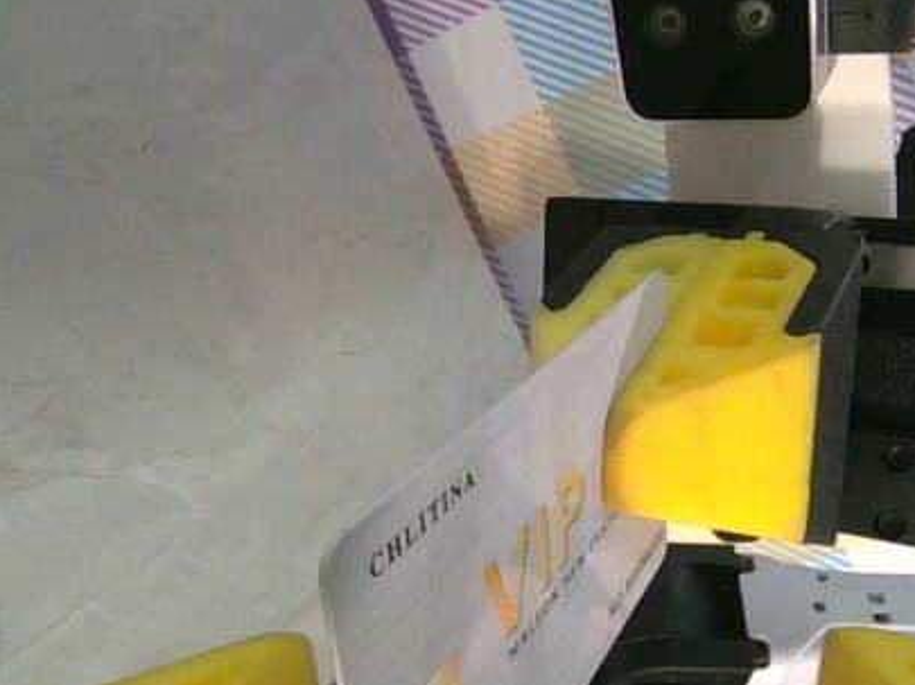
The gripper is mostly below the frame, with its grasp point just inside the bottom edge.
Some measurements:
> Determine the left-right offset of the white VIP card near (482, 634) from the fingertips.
9mm to the left.
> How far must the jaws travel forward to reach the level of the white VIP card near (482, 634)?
6mm.
